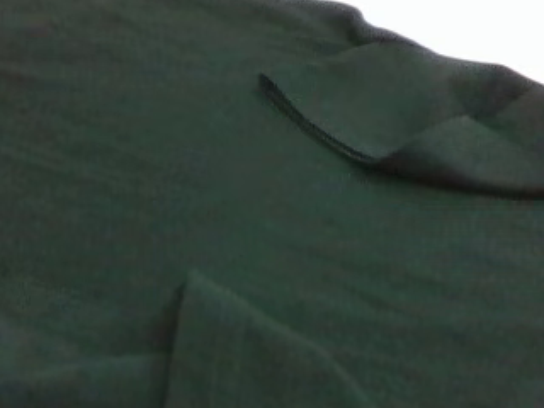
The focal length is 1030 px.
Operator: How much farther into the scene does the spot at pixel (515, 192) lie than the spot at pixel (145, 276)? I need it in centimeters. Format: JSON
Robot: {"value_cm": 7.4}
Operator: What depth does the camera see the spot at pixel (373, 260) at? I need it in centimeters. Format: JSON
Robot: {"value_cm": 40.7}
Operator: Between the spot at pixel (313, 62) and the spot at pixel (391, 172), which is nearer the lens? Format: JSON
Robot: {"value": "spot at pixel (391, 172)"}
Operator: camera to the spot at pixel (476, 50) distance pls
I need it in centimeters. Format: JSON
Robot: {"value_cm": 61.0}
